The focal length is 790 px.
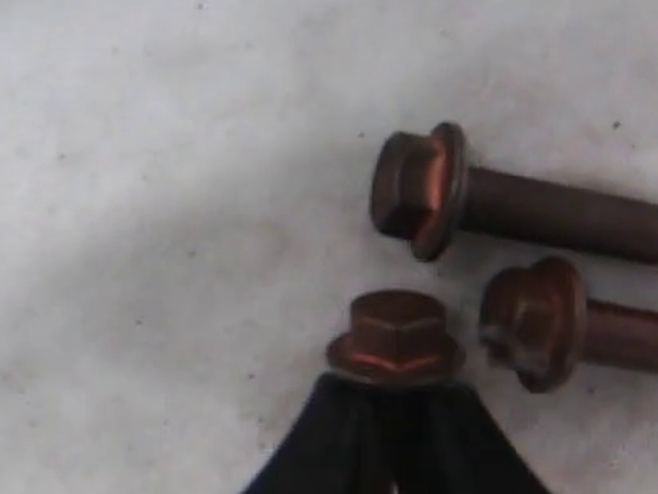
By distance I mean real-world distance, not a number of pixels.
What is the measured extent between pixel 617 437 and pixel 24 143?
105 mm

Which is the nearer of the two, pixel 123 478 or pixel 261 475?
pixel 261 475

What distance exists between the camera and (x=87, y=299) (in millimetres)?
123

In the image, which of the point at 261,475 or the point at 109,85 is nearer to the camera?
the point at 261,475

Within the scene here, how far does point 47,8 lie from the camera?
4.46 inches

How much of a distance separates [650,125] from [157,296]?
8.1cm

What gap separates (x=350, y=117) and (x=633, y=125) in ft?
0.15

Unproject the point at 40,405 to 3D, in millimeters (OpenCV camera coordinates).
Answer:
(-44, 24, 126)

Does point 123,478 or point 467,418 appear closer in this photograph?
point 467,418

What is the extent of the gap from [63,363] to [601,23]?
9.7cm

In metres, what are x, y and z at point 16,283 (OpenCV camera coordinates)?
(-0.046, 0.005, 0.121)

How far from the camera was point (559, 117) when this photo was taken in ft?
0.39

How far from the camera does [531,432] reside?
131mm

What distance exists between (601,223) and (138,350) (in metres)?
0.07

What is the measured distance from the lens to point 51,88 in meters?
0.12

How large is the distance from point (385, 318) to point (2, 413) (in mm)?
61

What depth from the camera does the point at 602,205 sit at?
4.48 inches

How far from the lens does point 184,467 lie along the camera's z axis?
0.13 meters

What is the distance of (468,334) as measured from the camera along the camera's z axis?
0.13 metres

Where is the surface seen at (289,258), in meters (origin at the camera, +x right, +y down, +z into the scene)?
(-0.006, 0.002, 0.123)

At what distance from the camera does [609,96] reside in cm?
12.0
